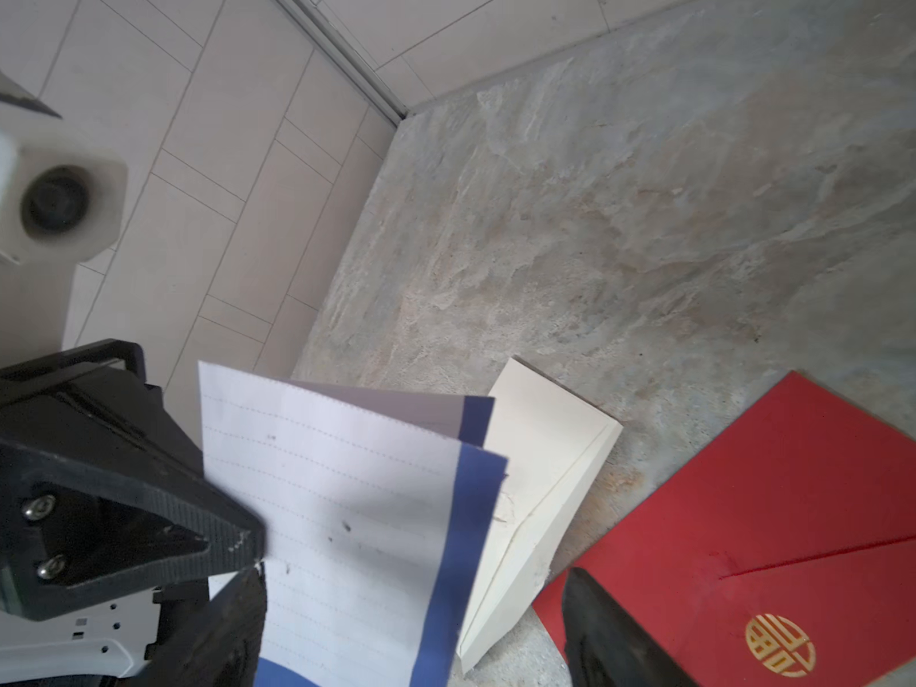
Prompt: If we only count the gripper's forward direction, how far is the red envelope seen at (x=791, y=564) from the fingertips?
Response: around 3.0 inches

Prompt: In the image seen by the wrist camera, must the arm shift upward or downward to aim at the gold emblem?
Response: down

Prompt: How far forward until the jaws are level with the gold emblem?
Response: around 2.1 inches

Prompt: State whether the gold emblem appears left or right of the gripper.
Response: right

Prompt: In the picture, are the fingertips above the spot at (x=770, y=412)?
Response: no

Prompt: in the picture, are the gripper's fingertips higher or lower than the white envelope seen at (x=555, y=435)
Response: lower

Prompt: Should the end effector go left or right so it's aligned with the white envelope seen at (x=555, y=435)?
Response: right

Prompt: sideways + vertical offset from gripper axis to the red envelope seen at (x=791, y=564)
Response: right by 8.2 inches; down by 3.5 inches

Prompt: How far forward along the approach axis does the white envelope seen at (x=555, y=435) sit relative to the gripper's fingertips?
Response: around 7.8 inches

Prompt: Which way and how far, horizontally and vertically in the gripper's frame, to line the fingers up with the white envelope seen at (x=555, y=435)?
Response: right by 5.1 inches; down by 4.0 inches

